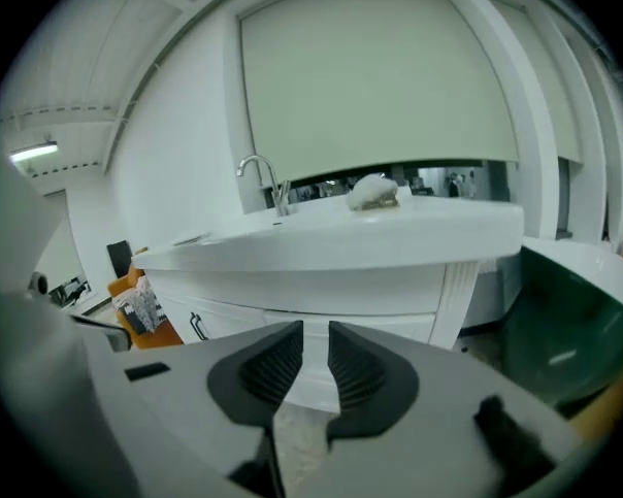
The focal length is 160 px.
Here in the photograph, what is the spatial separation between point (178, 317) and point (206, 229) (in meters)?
0.609

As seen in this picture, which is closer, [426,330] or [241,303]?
[426,330]

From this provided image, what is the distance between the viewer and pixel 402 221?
12.1cm

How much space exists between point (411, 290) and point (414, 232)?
9.6 centimetres

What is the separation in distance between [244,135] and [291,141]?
0.300m

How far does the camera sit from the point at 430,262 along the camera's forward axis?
0.407 feet

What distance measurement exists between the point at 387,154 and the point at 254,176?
0.743 meters

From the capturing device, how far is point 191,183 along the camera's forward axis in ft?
2.746

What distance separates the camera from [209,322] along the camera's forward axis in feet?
1.238

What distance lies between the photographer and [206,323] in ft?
1.271

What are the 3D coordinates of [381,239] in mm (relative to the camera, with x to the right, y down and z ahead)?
(62, -8, 132)

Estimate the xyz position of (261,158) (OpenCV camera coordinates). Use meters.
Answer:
(-0.196, -0.352, 0.541)

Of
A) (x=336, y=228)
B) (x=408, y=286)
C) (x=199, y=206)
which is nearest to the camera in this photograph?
(x=336, y=228)

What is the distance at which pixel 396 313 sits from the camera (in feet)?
0.639

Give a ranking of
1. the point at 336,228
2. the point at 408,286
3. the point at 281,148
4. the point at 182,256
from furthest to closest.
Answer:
the point at 281,148 > the point at 182,256 > the point at 408,286 > the point at 336,228

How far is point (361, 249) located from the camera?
0.463ft

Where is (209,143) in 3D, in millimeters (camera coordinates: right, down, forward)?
(-588, -601, 704)

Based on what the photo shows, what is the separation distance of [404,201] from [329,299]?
43.5 cm

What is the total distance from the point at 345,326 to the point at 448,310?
0.607 feet

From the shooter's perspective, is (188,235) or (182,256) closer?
(182,256)

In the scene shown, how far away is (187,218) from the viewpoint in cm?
95.3

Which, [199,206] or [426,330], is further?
[199,206]

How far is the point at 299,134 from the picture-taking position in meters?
0.721
